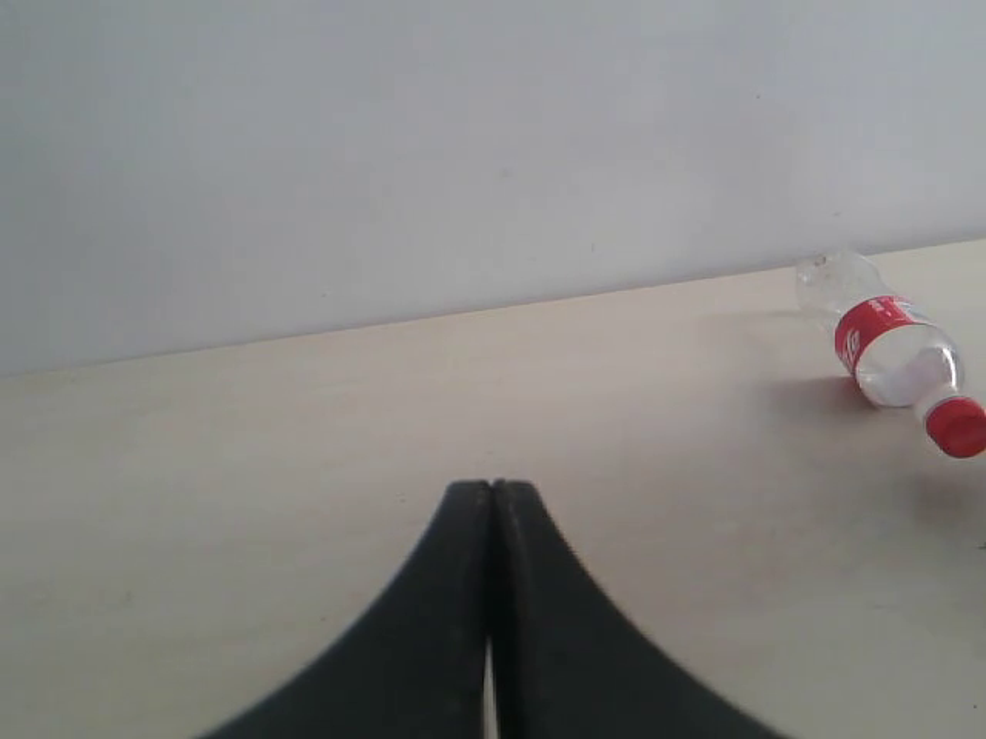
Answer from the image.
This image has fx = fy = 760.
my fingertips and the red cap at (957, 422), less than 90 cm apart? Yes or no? Yes.
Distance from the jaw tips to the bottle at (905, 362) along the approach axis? The approach depth from the fingertips to the bottle at (905, 362) is about 33.9 cm.
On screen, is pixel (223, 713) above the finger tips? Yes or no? No.
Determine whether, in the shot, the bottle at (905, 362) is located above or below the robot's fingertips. The bottle at (905, 362) appears above the robot's fingertips in the shot.
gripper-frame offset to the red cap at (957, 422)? In the gripper frame, the offset from the fingertips to the red cap at (957, 422) is 24.2 cm right, 11.1 cm down and 25.7 cm forward.
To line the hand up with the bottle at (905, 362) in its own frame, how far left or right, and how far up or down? The sideways and vertical offset from the gripper's axis to the bottle at (905, 362) is 25.6 cm right and 11.1 cm down.
